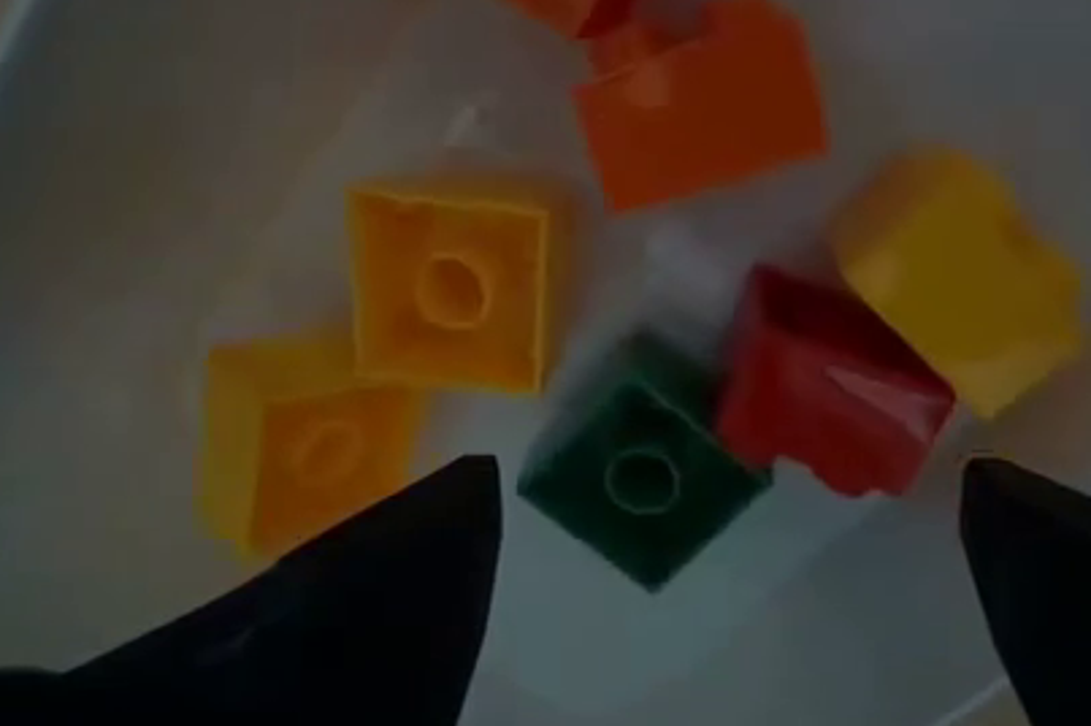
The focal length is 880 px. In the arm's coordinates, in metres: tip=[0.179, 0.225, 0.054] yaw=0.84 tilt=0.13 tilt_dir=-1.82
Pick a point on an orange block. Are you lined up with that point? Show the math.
Orange block: at (697, 107)
Going straight down, the gripper lands at: (747, 380)
Offset right in the image: about -0.009 m
Offset up in the image: about 0.040 m
Image right, in the arm's axes = (cos(yaw), sin(yaw)) = (cos(0.84), sin(0.84)) = (0.667, 0.745)
Image up, in the arm's axes = (-sin(yaw), cos(yaw)) = (-0.745, 0.667)
Move = offset right * image right + offset up * image up = -0.009 * (0.667, 0.745) + 0.040 * (-0.745, 0.667) = (-0.036, 0.020) m
New position = tip + move = (0.179, 0.225) + (-0.036, 0.020) = (0.143, 0.245) m
Distance to move = sqrt((-0.036)^2 + 0.020^2) = 0.041 m
Lined up (within 0.02 m)? 0.041 >= 0.02, so no
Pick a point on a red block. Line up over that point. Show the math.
Red block: at (837, 402)
Going straight down, the gripper lands at: (747, 380)
Offset right in the image: about 0.014 m
Offset up in the image: about -0.002 m
Image right, in the arm's axes = (cos(yaw), sin(yaw)) = (cos(0.84), sin(0.84)) = (0.667, 0.745)
Image up, in the arm's axes = (-sin(yaw), cos(yaw)) = (-0.745, 0.667)
Move = offset right * image right + offset up * image up = 0.014 * (0.667, 0.745) + (-0.002) * (-0.745, 0.667) = (0.011, 0.009) m
New position = tip + move = (0.179, 0.225) + (0.011, 0.009) = (0.190, 0.234) m
Distance to move = sqrt(0.011^2 + 0.009^2) = 0.014 m
Lined up before the move (within 0.02 m)? 0.014 < 0.02, so yes
